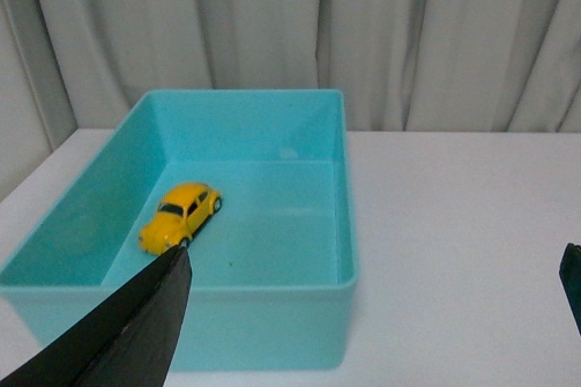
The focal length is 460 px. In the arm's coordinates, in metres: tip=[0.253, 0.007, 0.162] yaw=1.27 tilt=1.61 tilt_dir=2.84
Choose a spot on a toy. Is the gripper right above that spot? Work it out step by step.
Toy: pixel (180, 216)
Going straight down, the gripper lands: below the picture
Offset right in the picture ≈ -0.146 m
Offset up in the picture ≈ 0.284 m
Picture right, in the arm's axes = (cos(yaw), sin(yaw)) = (cos(1.27), sin(1.27)) = (0.296, 0.955)
Picture up, in the arm's axes = (-sin(yaw), cos(yaw)) = (-0.955, 0.296)
Move = offset right * picture right + offset up * picture up = -0.146 * (0.296, 0.955) + 0.284 * (-0.955, 0.296) = (-0.314, -0.055) m
Goal = tip + move = (0.253, 0.007) + (-0.314, -0.055) = (-0.061, -0.048) m
Distance to move = sqrt((-0.314)^2 + (-0.055)^2) = 0.319 m
Lined up (within 0.02 m)? 0.319 >= 0.02, so no
